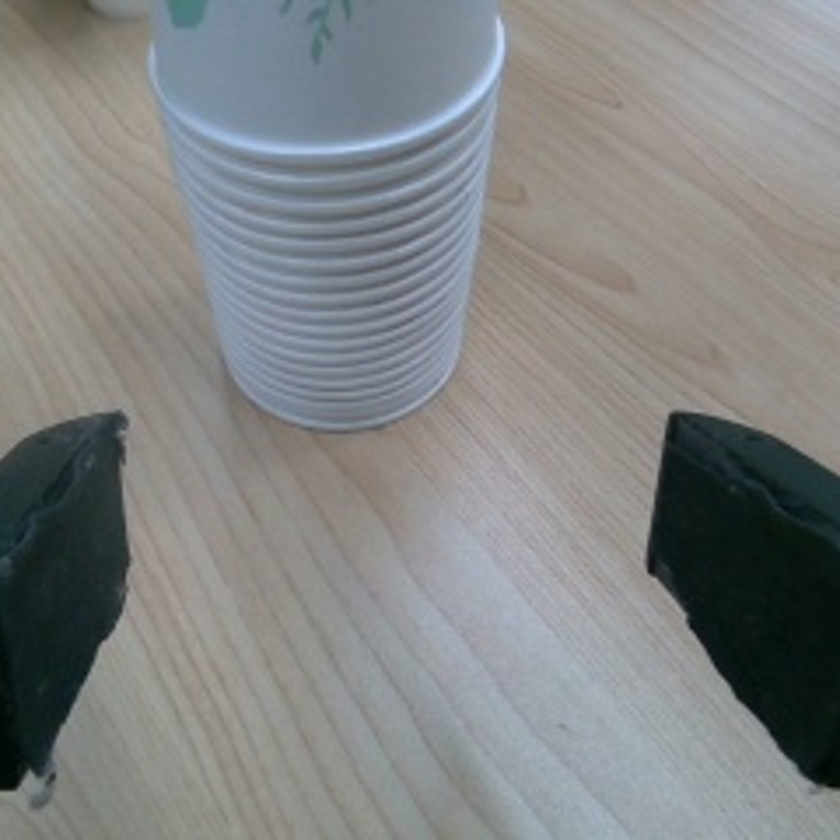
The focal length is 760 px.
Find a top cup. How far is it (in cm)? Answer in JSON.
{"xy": [320, 78], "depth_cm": 12.7}
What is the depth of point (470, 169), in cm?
15.9
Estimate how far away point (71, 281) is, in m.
0.252
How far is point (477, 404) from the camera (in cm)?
21.8
